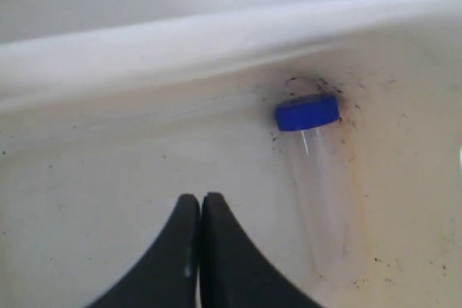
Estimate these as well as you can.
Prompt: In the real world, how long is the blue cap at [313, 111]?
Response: close to 36 millimetres

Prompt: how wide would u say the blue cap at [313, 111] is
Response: Something like 19 millimetres.

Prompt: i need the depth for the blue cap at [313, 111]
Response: About 232 millimetres.

